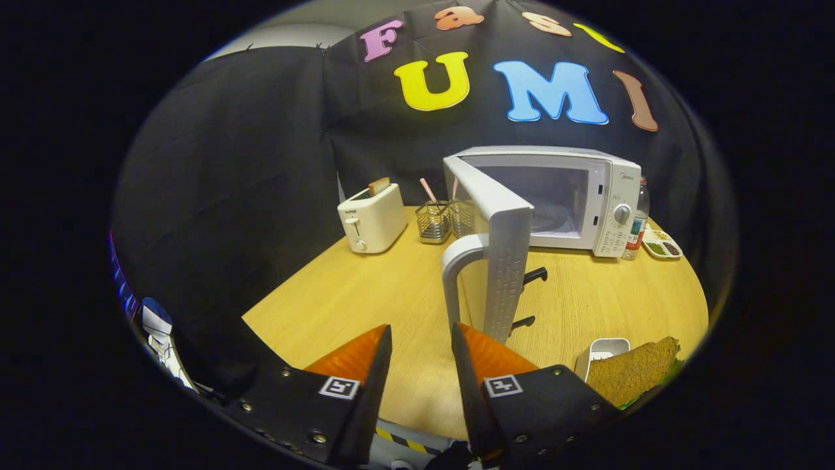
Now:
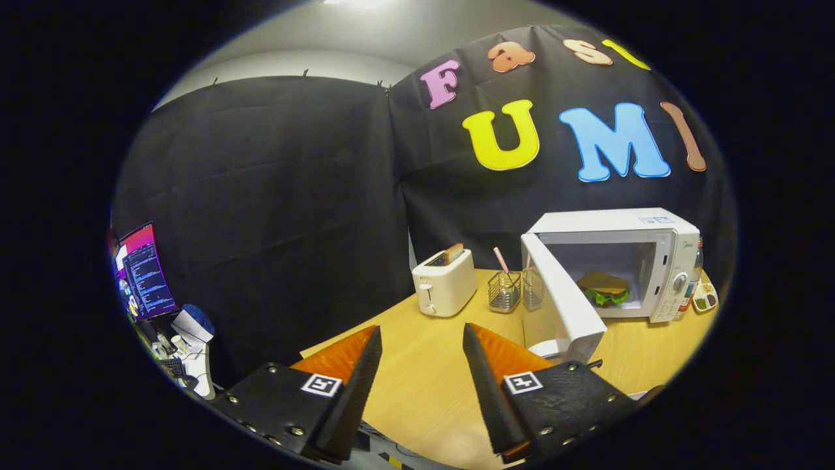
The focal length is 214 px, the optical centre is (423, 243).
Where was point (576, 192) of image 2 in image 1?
[506, 131]
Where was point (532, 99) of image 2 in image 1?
[469, 51]
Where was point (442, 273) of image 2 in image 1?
[367, 204]
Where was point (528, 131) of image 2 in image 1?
[460, 77]
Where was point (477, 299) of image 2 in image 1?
[408, 233]
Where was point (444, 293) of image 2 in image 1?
[372, 227]
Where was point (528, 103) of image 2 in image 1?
[464, 54]
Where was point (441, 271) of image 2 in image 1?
[366, 203]
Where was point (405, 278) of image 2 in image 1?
[335, 222]
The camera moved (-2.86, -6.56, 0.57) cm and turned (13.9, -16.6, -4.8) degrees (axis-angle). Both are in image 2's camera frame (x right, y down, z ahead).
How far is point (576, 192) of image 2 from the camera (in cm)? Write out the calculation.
Match in image 1: (506, 131)
Lens distortion: too large to triangulate
Depth by eye ≈ 55.0 cm
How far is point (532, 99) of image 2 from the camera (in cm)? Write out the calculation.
Match in image 1: (469, 51)
Lens distortion: too large to triangulate
Depth by eye ≈ 52.2 cm
